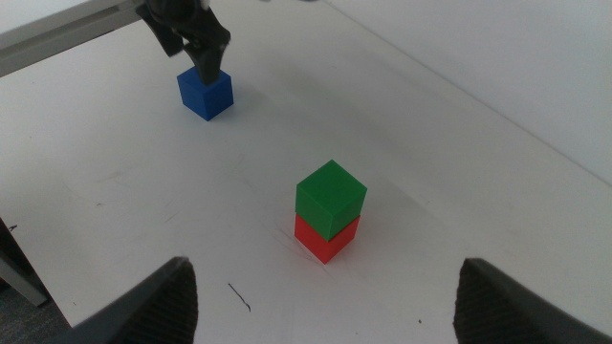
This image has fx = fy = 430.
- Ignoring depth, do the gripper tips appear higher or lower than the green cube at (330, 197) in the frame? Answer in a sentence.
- In the frame, the gripper tips appear lower than the green cube at (330, 197).
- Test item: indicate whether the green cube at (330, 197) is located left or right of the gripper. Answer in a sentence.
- Relative to the gripper, the green cube at (330, 197) is on the right.
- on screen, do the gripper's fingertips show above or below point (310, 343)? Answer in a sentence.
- In the photo, the gripper's fingertips are above point (310, 343).
